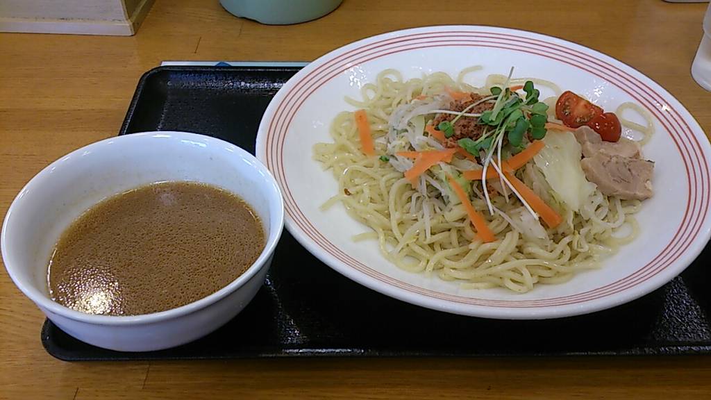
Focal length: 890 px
Question: please estimate depth for the carrot strip at (507, 162)
Reply in plain English.
Answer: The camera is 51 centimetres from the carrot strip at (507, 162).

Question: Say whether the slice of pork at (620, 175) is located less than 30 centimetres from the camera that shot this.
Answer: no

Question: What's the z-distance of the shredded cabbage at (564, 169) from the camera? Reply in plain English.
Answer: 52 centimetres or so.

Question: Measure how far the slice of pork at (620, 175) and the shredded cabbage at (564, 169) are from each other. Reply in plain English.
Answer: They're about 4 centimetres apart.

Question: Does the cherry tomato half at (575, 110) lie beyond 30 centimetres of the camera?
Answer: yes

Question: Where along the depth axis is point (171, 237), counting from the camera? Reply in plain English.
Answer: The camera is 47 centimetres from point (171, 237).

Question: what's the real distance the carrot strip at (507, 162) to the cherry tomato half at (575, 110)
Reply in plain English.
Answer: About 8 centimetres apart.

